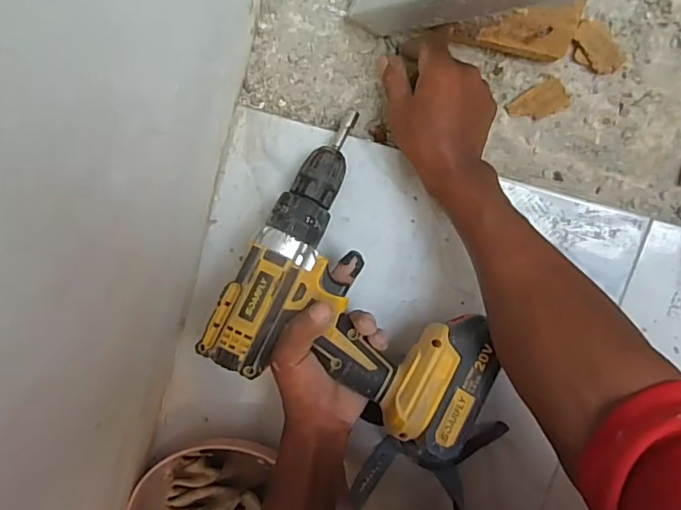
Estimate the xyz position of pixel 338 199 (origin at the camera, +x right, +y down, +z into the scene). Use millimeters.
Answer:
(-2, -50, 469)

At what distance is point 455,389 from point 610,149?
0.259 m

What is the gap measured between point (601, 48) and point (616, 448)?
1.094ft

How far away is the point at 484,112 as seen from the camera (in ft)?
1.351

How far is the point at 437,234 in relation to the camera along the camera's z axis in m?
0.470

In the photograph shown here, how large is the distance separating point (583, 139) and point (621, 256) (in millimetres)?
109

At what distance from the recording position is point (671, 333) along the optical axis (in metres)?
0.468

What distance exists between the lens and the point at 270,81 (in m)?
0.465

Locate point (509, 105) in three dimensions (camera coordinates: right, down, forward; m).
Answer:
(0.149, -0.132, 0.461)

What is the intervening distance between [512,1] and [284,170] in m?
0.236

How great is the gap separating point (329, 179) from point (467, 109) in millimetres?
120

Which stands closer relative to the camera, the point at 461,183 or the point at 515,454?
the point at 461,183

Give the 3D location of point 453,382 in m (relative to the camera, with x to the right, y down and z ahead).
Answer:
(0.084, 0.095, 0.389)

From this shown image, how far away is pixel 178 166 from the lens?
37.1 cm

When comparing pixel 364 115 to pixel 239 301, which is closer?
pixel 239 301

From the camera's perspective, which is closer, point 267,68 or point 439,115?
point 439,115

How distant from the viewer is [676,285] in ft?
1.517

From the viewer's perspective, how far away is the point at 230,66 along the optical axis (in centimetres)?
42.4

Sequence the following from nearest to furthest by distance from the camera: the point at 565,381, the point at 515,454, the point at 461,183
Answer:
the point at 565,381, the point at 461,183, the point at 515,454

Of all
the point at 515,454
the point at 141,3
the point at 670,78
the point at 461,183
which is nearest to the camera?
the point at 141,3

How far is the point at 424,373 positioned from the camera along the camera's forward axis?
0.393m

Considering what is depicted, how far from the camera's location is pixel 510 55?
455 millimetres

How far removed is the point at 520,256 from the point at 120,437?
0.336m
